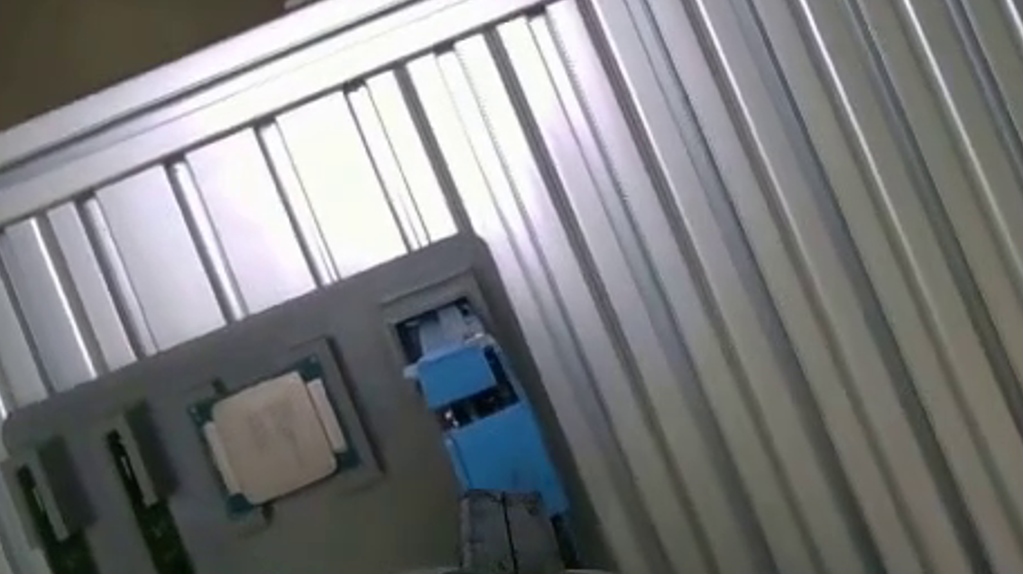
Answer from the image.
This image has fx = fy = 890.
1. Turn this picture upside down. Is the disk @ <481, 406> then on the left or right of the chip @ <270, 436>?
left
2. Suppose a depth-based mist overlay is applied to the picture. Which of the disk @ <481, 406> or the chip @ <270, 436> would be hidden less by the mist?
the disk
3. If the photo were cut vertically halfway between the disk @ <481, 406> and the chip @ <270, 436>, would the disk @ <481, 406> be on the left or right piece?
right
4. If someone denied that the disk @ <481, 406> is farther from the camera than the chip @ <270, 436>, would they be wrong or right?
right
